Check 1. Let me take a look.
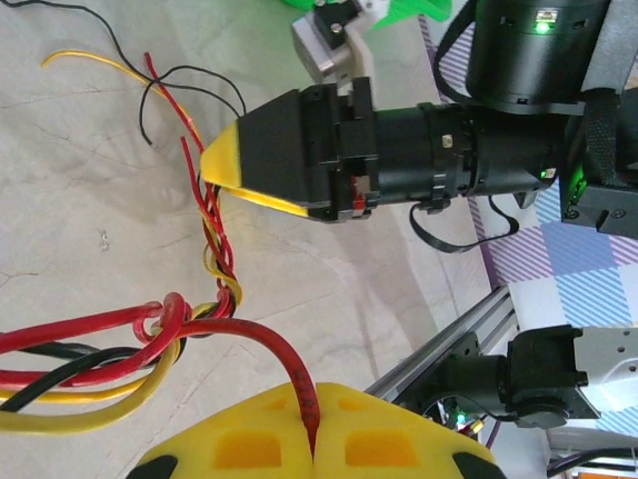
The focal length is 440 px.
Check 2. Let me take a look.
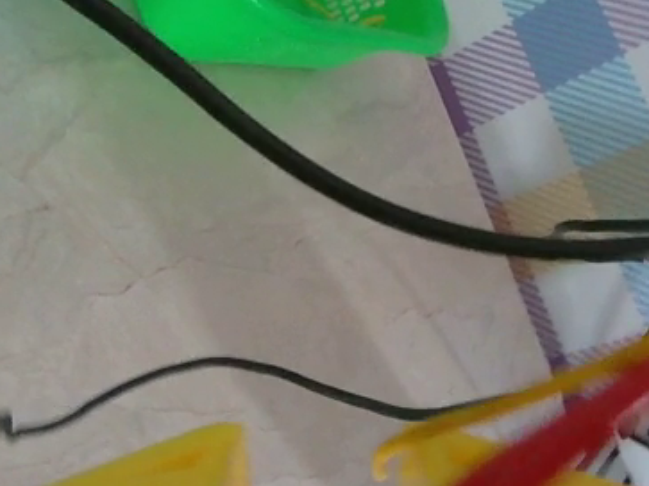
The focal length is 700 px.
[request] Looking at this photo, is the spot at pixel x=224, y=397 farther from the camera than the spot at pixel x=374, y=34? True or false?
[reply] false
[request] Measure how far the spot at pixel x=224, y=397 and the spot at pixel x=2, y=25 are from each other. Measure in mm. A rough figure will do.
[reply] 215 mm
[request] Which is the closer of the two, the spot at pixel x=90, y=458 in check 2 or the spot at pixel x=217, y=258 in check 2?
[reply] the spot at pixel x=90, y=458 in check 2
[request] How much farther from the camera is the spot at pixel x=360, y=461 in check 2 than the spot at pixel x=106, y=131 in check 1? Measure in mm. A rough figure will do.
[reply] 174 mm
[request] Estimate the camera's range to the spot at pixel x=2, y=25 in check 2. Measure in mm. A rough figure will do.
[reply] 334 mm
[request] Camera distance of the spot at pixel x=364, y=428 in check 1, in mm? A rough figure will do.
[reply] 71 mm
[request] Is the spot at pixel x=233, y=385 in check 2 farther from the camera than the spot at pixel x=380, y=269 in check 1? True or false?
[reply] false
